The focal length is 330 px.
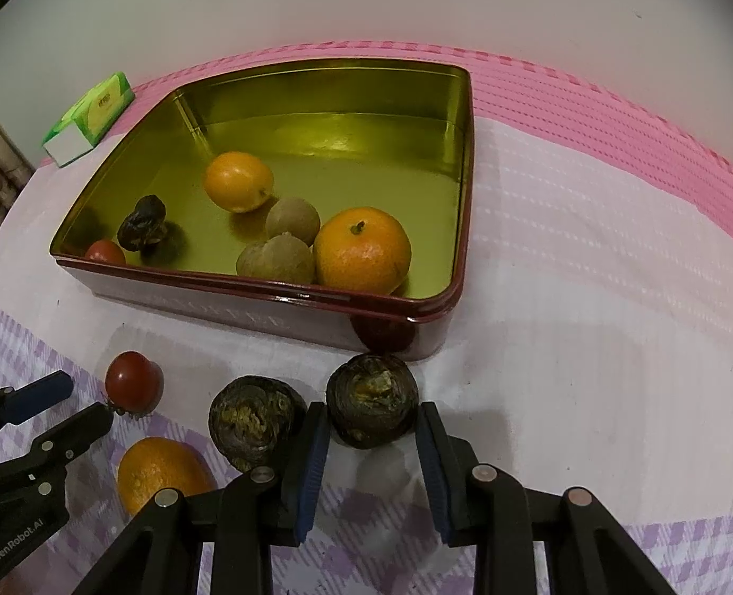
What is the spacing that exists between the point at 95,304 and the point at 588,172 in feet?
1.155

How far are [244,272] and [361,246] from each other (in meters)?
0.046

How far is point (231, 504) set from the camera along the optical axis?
0.200 feet

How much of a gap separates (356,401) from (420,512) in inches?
2.04

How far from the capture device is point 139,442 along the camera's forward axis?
10.1 centimetres

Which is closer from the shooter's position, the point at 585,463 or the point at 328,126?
the point at 585,463

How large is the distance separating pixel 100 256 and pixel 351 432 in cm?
17.4

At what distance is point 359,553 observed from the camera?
98mm

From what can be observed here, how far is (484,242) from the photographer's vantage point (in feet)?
0.519

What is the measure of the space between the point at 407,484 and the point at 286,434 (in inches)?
1.99

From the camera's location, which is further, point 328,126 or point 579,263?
point 328,126

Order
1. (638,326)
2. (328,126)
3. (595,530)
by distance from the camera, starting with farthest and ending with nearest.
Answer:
(328,126)
(638,326)
(595,530)

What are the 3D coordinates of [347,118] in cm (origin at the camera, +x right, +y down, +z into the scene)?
(-1.4, -13.4, 21.8)

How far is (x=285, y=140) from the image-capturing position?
0.214m

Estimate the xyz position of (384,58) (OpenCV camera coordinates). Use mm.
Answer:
(10, -156, 171)

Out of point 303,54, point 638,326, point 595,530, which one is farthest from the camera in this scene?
point 303,54

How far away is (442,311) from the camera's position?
9.7 cm

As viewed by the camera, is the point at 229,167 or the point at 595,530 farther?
the point at 229,167

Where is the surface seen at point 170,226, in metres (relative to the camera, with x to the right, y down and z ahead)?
(-0.129, -0.050, 0.186)

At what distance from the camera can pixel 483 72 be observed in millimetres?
249

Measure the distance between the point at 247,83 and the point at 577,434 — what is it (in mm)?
304

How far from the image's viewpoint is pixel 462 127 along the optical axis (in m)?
0.192

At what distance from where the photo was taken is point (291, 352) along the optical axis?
0.140 metres
